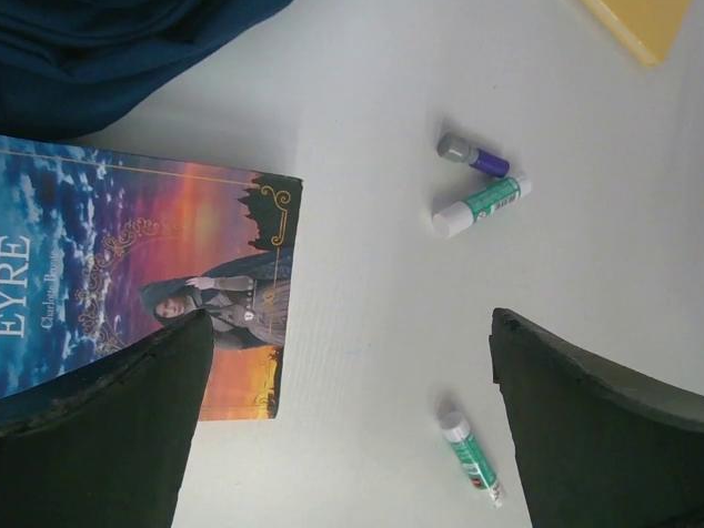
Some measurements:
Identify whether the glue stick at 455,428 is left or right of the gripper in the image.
Right

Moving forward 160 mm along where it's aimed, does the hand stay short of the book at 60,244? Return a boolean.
False

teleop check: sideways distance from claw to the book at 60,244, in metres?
Left 0.146 m

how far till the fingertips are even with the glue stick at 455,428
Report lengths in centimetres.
4.8 cm

